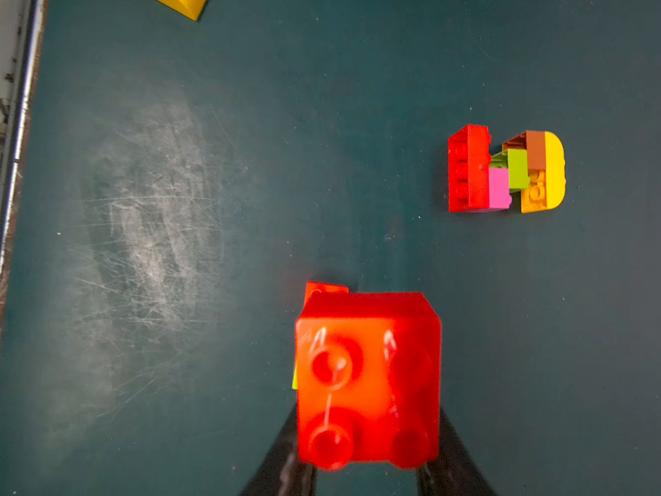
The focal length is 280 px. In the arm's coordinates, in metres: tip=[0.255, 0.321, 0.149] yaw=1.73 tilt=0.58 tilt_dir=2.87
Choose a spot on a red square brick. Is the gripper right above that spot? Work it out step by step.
Red square brick: at (368, 368)
Going straight down, the gripper lands at: (358, 403)
Offset right in the picture ~ -0.007 m (as if seen from straight overhead; perspective puts the point's pixel right of the landing spot)
Offset up in the picture ~ 0.021 m
Picture right, in the arm's axes = (cos(yaw), sin(yaw)) = (cos(1.73), sin(1.73)) = (-0.159, 0.987)
Picture up, in the arm's axes = (-sin(yaw), cos(yaw)) = (-0.987, -0.159)
Move = offset right * picture right + offset up * picture up = -0.007 * (-0.159, 0.987) + 0.021 * (-0.987, -0.159) = (-0.020, -0.010) m
New position = tip + move = (0.255, 0.321) + (-0.020, -0.010) = (0.235, 0.311) m
Length of the move = sqrt((-0.020)**2 + (-0.010)**2) = 0.022 m
Lined up (within 0.02 m)? 0.022 >= 0.02, so no
